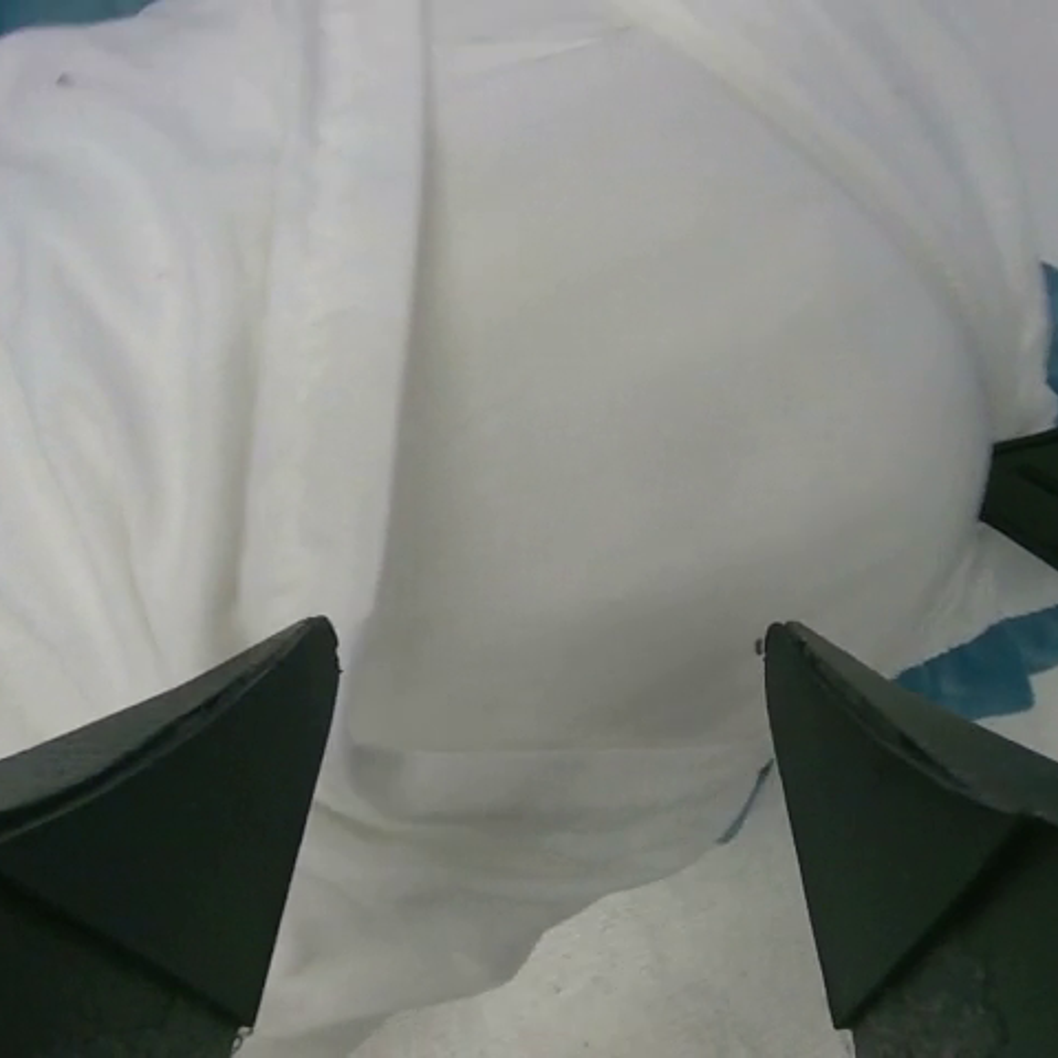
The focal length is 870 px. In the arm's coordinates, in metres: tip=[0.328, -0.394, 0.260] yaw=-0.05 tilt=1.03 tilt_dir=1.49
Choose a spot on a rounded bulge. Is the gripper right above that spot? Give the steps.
Rounded bulge: at (655, 419)
Spot straight below the gripper: (561, 635)
Error right in the picture ≈ 0.022 m
Error up in the picture ≈ 0.052 m
Picture right, in the arm's axes = (cos(yaw), sin(yaw)) = (cos(-0.05), sin(-0.05)) = (0.999, -0.050)
Picture up, in the arm's axes = (-sin(yaw), cos(yaw)) = (0.050, 0.999)
Move = error right × picture right + error up × picture up = 0.022 × (0.999, -0.050) + 0.052 × (0.050, 0.999) = (0.025, 0.051) m
New position = tip + move = (0.328, -0.394) + (0.025, 0.051) = (0.353, -0.343) m
Length of the move = √(0.025² + 0.051²) = 0.057 m
Lined up (within 0.02 m)? 0.057 ≥ 0.02, so no
